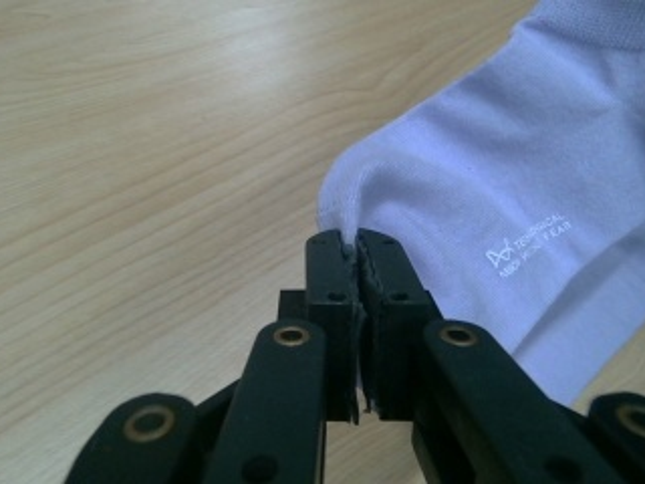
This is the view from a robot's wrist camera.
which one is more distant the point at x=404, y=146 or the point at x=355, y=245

The point at x=404, y=146

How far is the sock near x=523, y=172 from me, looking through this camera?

15.4 centimeters

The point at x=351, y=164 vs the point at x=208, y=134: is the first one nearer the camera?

Yes

